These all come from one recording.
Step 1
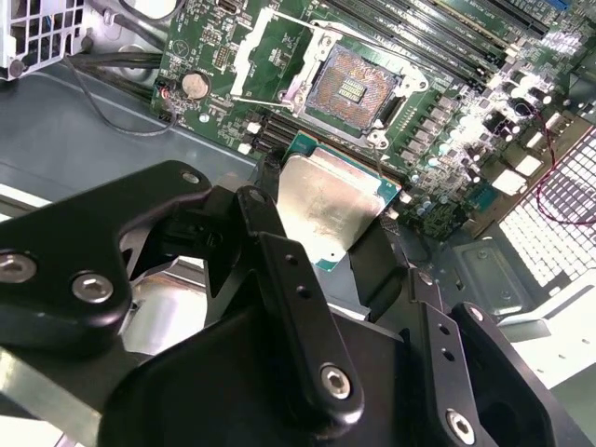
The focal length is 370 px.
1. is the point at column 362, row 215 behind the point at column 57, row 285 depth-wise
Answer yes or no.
Yes.
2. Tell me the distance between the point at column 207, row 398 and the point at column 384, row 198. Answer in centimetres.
11.5 cm.
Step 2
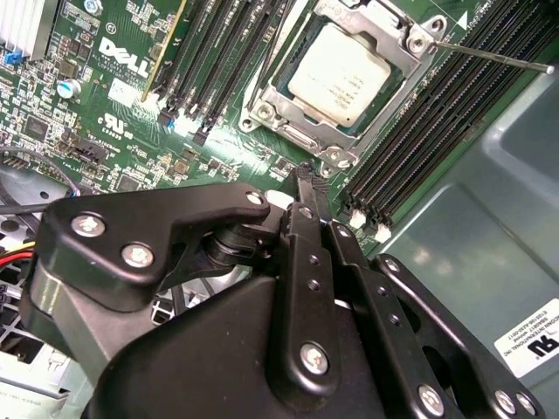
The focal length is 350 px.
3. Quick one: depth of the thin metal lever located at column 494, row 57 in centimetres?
13.2 cm.
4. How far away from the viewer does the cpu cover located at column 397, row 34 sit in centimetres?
16.7 cm.
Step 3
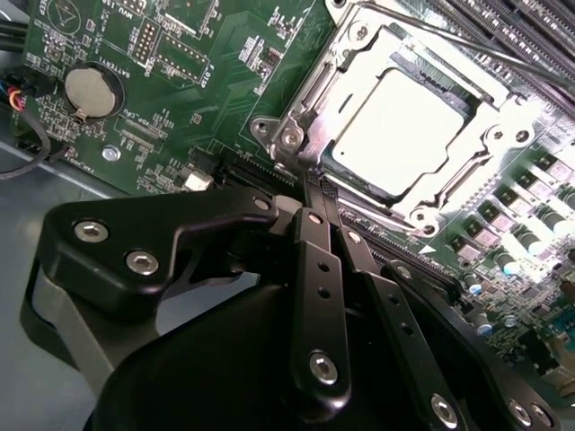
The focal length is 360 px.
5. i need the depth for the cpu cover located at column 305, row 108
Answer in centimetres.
14.0 cm.
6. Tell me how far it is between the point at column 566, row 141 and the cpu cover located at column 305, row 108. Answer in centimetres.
11.1 cm.
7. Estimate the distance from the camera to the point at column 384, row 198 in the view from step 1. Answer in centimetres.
15.4 cm.
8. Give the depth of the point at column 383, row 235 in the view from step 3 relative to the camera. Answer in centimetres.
17.7 cm.
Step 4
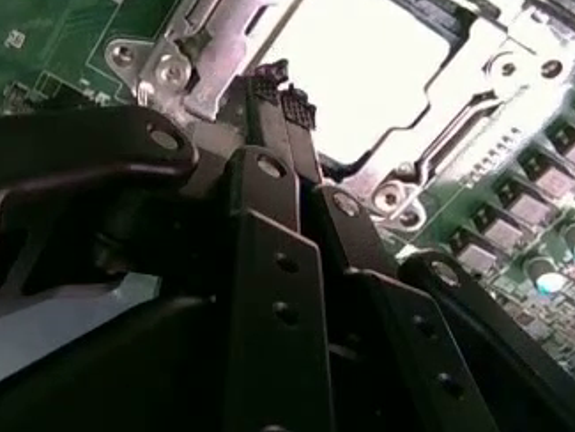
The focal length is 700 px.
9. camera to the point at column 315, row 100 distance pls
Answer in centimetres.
17.7 cm.
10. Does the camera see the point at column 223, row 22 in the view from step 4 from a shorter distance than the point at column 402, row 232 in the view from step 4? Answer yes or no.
Yes.
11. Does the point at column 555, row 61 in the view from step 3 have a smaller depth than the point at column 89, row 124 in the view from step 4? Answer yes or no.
No.
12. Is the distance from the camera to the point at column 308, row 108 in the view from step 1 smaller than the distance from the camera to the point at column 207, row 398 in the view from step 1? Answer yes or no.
No.
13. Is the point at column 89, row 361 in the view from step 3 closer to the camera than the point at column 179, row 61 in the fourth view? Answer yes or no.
Yes.
